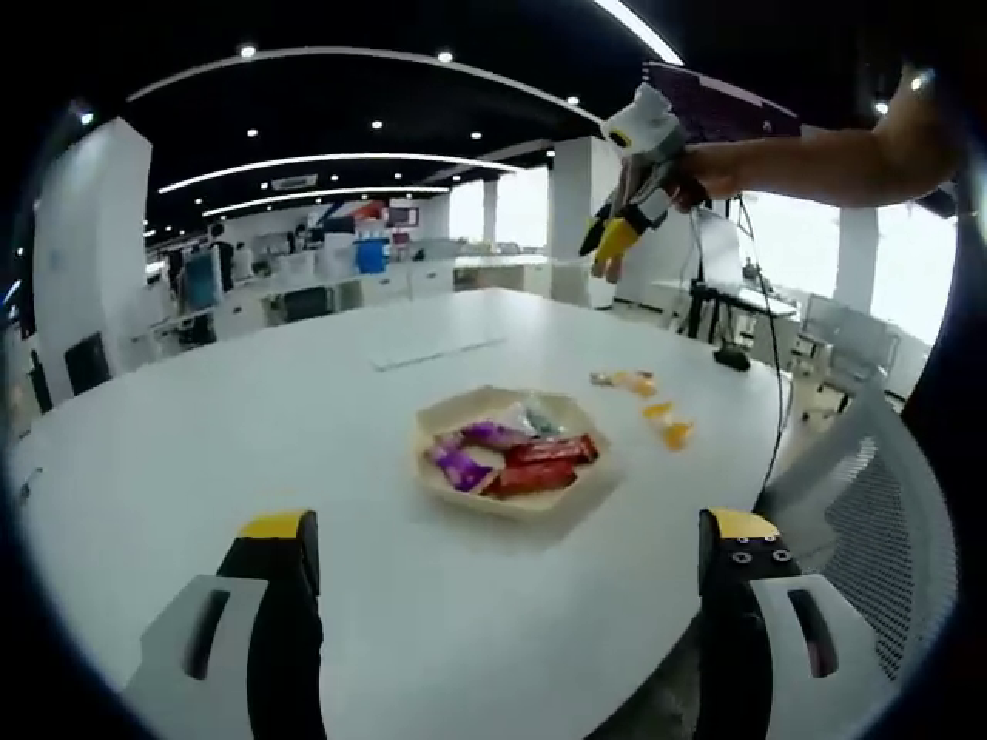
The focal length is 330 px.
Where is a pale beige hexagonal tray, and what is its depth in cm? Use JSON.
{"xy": [478, 404], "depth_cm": 42.5}
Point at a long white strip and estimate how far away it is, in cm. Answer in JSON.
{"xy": [375, 188], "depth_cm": 551.9}
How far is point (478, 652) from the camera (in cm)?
15.2
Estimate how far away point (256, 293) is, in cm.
177.8
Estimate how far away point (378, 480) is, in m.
0.31
